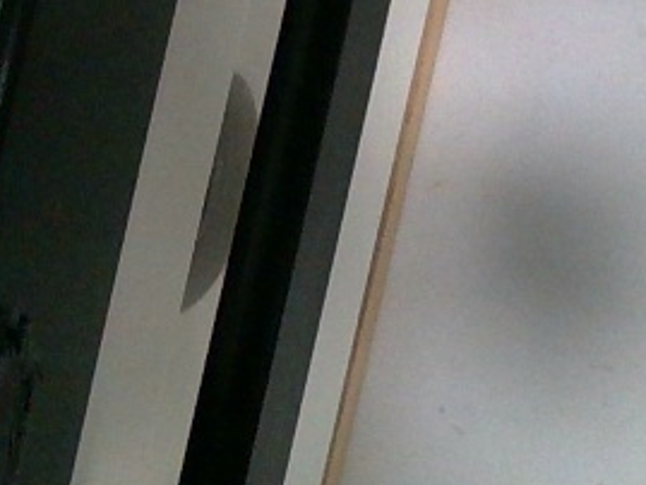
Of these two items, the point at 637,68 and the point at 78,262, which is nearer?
the point at 78,262

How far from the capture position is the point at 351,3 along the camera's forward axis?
0.097m

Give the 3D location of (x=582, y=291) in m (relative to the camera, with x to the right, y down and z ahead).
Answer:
(0.065, 0.012, 0.244)

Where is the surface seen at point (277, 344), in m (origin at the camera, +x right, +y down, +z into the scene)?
(-0.005, 0.010, 0.099)

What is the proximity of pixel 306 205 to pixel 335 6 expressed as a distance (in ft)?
0.068

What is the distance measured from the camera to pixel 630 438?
241mm

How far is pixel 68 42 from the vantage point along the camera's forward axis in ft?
0.327

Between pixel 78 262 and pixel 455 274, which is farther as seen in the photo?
pixel 455 274

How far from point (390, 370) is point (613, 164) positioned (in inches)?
3.15

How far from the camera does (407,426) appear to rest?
10.28 inches

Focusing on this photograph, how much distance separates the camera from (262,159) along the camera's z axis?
0.324 feet

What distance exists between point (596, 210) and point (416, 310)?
0.054 meters

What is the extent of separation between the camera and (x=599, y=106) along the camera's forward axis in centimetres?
24.0

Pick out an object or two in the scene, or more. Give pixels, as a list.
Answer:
- handle (224, 193)

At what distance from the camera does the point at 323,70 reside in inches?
3.85

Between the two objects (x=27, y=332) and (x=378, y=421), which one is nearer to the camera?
(x=27, y=332)

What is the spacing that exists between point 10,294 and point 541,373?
174mm

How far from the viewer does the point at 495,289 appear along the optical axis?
9.92 inches
